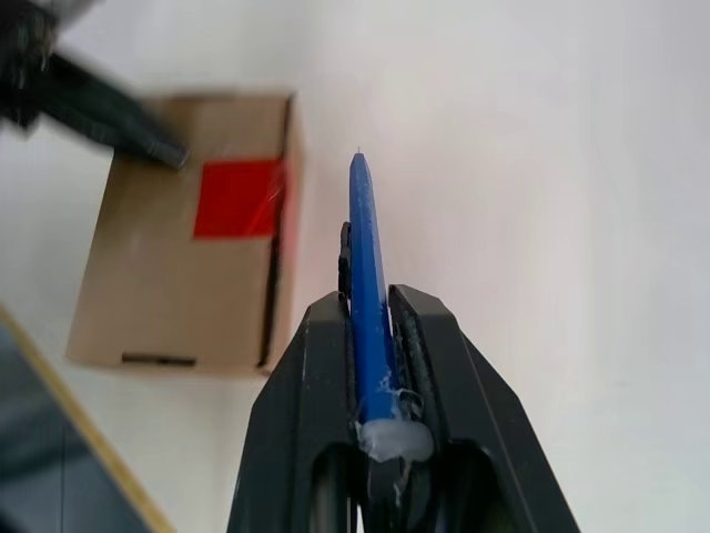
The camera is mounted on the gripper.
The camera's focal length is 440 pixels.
> depth of pixel (271, 214)
[cm] Digits only.
19.6
> Out of pixel (254, 253) and pixel (69, 399), which one is the farther away?
pixel (69, 399)
> Estimate the true distance between pixel (271, 214) and pixel (407, 423). [cm] Digits only.
14.8
> How far off is pixel (47, 64) from whoever took this picture? [cm] Digits only.
17.7
> How far off is pixel (31, 334) from pixel (47, 64)? [cm] Digits only.
16.6
> How far away does pixel (407, 423) sit from the point where this was shot? [cm] Digits only.
6.2
> Can you tell how far pixel (31, 334) is from the camera? [cm] Digits only.
26.3
> At what distance from the camera does pixel (56, 372) appear? [cm] Digits only.
25.0
